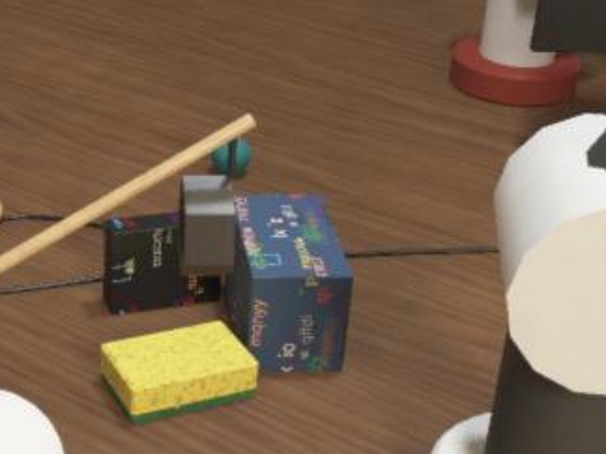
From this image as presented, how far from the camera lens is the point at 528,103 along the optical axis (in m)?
1.419

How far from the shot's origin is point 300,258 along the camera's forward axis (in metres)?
0.914

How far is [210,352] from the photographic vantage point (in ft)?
2.905

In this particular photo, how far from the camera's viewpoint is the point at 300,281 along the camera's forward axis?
0.893m

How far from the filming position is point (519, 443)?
29.19 inches

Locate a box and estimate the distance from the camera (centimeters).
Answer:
[288,283], 89.2 centimeters

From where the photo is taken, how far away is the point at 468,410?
2.959ft

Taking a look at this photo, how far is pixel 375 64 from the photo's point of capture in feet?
4.958
